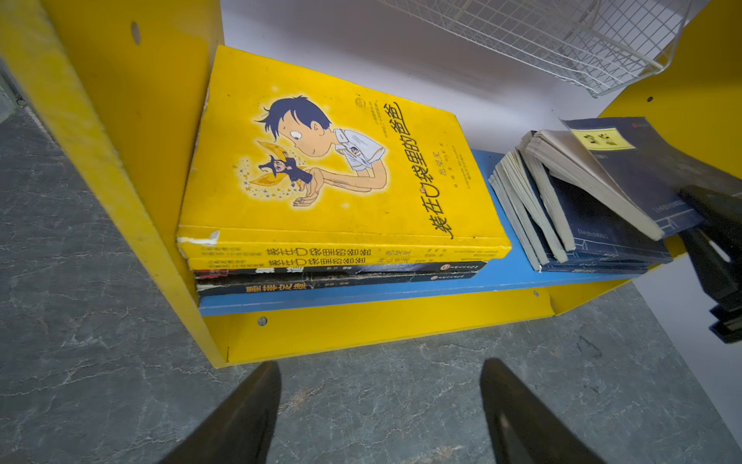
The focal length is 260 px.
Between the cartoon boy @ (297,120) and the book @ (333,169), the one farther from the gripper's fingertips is the cartoon boy.
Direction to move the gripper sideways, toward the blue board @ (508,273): right.
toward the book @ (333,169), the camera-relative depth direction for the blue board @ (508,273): closer
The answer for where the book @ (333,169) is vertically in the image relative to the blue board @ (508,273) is up.
